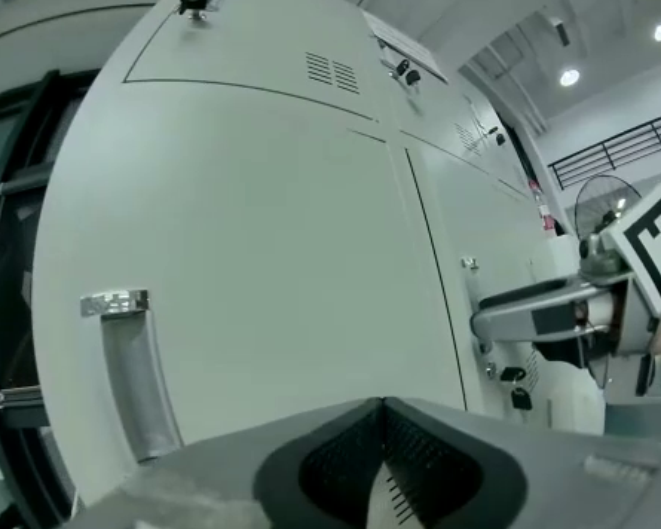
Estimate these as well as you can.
Q1. Of the two, the surface at x=340, y=144 and the surface at x=479, y=226, which one is farther back?
a) the surface at x=340, y=144
b) the surface at x=479, y=226
A1. b)

Q2. Is the surface at x=550, y=132 or the surface at x=282, y=278 the nearer one?
a) the surface at x=550, y=132
b) the surface at x=282, y=278
A2. b)

Q3. Depth reading at the surface at x=401, y=330?
a) 9.8 centimeters
b) 17.1 centimeters
A3. b)

Q4. I need to know which is nearer the camera, the surface at x=302, y=442 or the surface at x=333, y=183.
a) the surface at x=302, y=442
b) the surface at x=333, y=183
A4. a)

